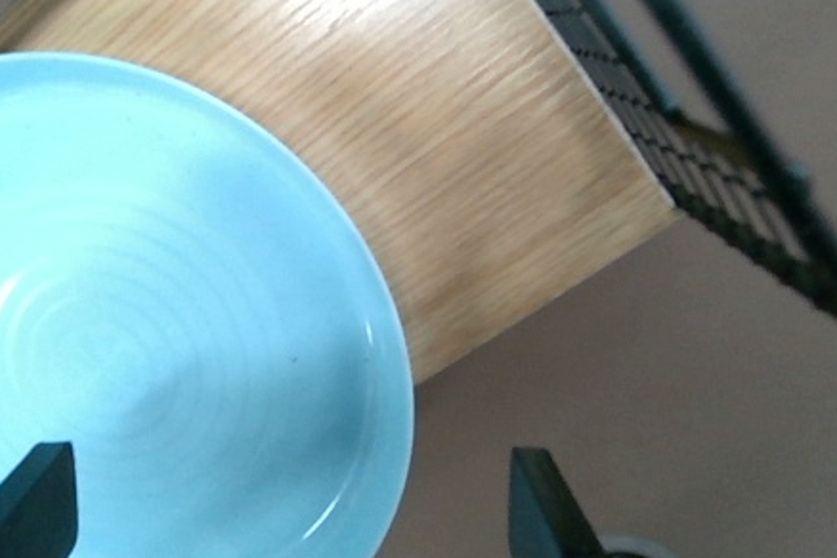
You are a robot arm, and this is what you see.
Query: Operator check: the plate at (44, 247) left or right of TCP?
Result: Left.
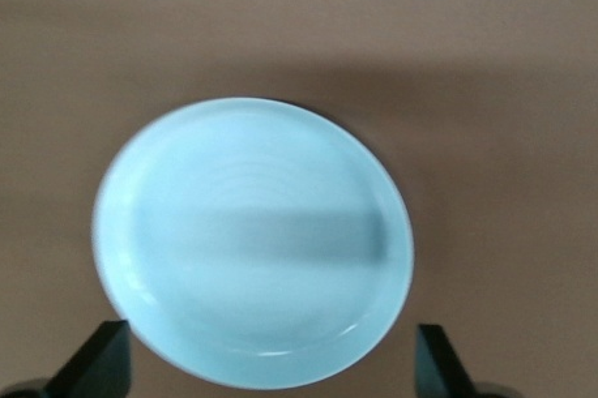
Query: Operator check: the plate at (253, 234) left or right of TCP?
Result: Left.
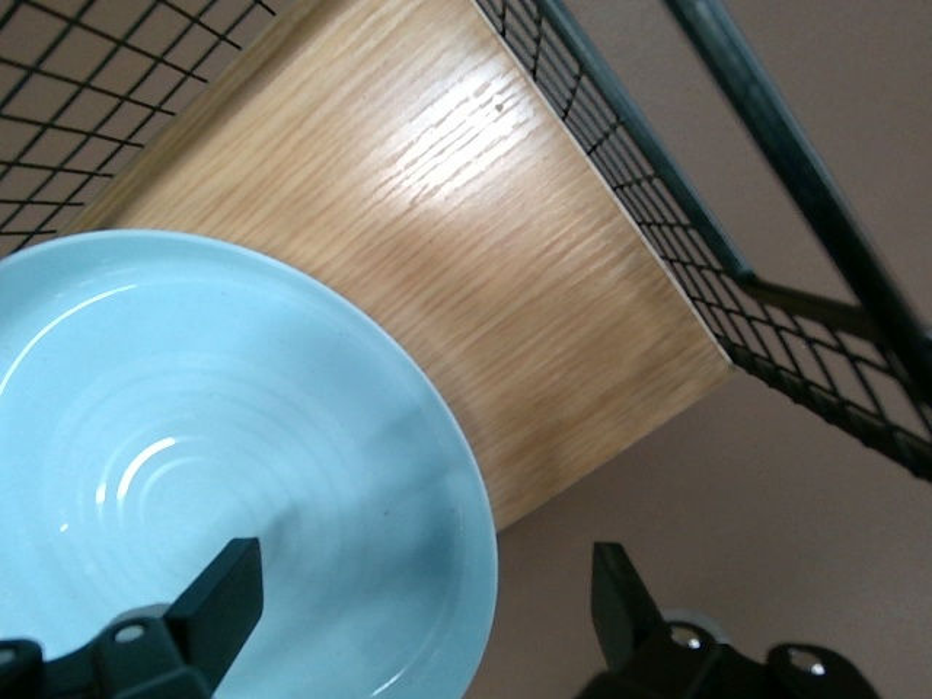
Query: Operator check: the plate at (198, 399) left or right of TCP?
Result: Left.
